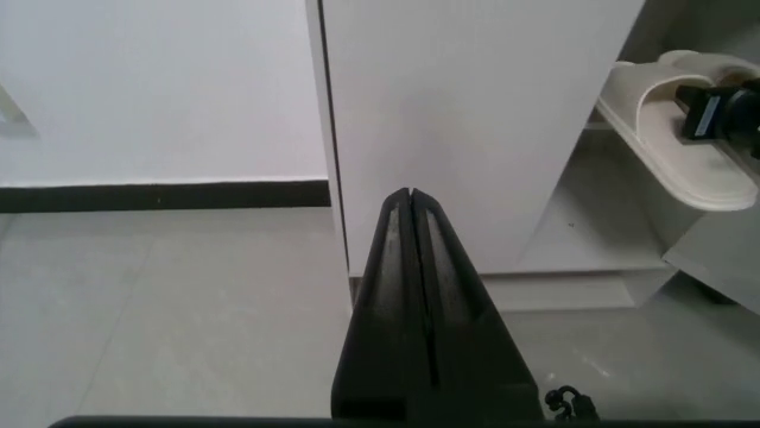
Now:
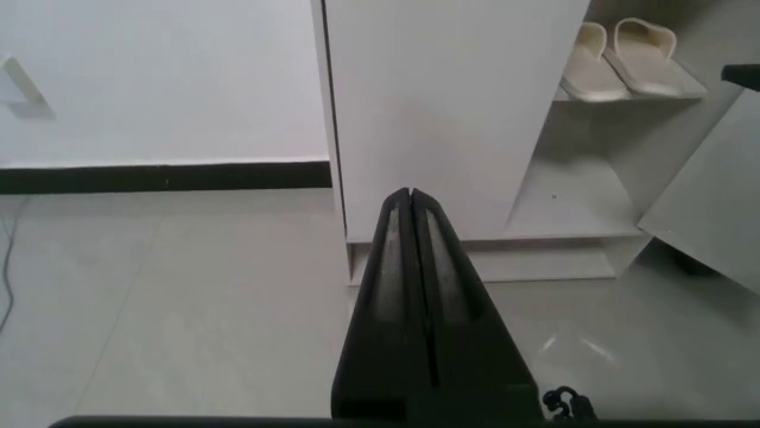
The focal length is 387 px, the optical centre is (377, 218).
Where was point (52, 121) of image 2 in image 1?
[36, 141]
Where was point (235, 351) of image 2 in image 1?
[229, 389]
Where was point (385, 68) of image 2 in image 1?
[391, 100]
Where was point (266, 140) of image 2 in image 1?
[263, 159]
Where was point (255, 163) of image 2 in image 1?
[252, 182]
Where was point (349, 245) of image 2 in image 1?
[351, 278]
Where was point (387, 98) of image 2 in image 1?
[394, 131]
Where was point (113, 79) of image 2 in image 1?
[99, 95]
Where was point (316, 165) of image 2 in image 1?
[316, 185]
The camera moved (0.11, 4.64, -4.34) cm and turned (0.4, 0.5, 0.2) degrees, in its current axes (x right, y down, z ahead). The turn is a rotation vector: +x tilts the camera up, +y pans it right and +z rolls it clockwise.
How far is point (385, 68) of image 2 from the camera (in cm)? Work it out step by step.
Same point in image 1: (391, 100)
Lens distortion: small
With the camera's turn undone = (391, 100) rotated by (-0.4, -0.5, -0.2) degrees = (387, 103)
Disparity in y = 103 - 68 = 35 px
Pixels from centre = 103 - 218 = -115 px
Depth = (focal length · move down - pixels from centre · move ahead) / disparity = (387 · 4.64 - (-115) · (-4.34)) / 35 = (1795.68 - 499.1) / 35 = 1296.58 / 35 = 37.0 cm
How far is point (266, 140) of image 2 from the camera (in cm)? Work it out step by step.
Same point in image 1: (263, 159)
Lens distortion: small
With the camera's turn undone = (263, 159) rotated by (-0.4, -0.5, -0.2) degrees = (259, 162)
Disparity in y = 162 - 140 = 22 px
Pixels from centre = 162 - 218 = -56 px
Depth = (focal length · move down - pixels from centre · move ahead) / disparity = (387 · 4.64 - (-56) · (-4.34)) / 22 = (1795.68 - 243.04) / 22 = 1552.64 / 22 = 70.6 cm
